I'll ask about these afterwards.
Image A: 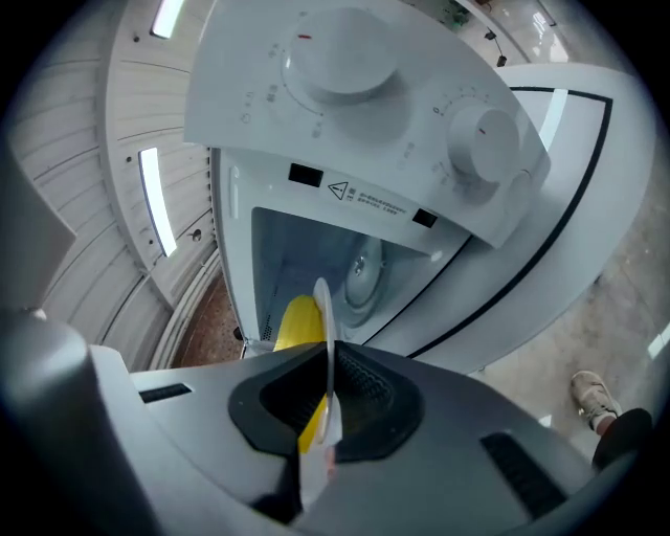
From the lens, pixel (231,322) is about 2209mm away.
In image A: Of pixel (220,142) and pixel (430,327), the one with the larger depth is pixel (430,327).
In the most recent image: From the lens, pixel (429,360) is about 176mm away.
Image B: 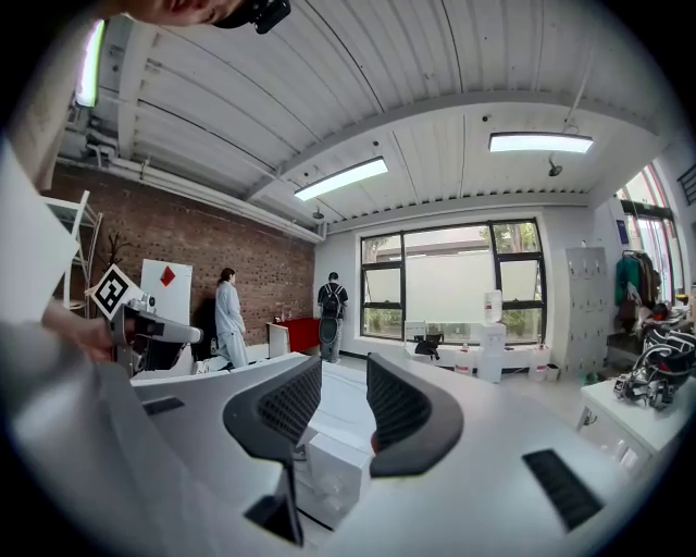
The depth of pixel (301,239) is 3644mm.
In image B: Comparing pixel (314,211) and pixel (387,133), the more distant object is pixel (314,211).
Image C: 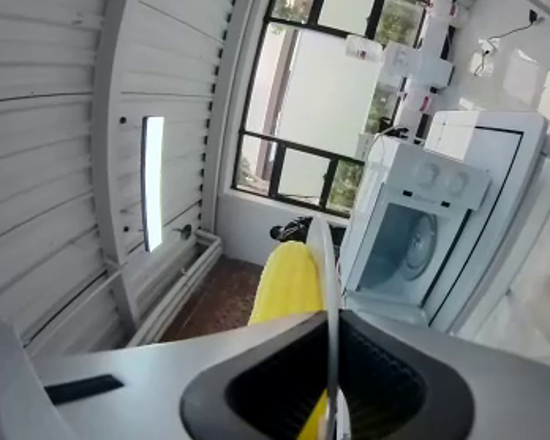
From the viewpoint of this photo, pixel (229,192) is 3822mm away.
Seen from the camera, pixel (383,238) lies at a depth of 782mm.
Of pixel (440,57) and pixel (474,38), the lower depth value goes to pixel (474,38).
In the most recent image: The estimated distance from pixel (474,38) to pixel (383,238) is 2636mm.
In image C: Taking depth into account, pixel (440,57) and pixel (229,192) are 3553mm apart.
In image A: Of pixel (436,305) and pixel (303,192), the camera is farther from pixel (436,305).
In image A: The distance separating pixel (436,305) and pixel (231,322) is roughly 2842mm.
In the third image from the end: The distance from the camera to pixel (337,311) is 389mm.
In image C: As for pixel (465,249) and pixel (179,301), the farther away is pixel (179,301).
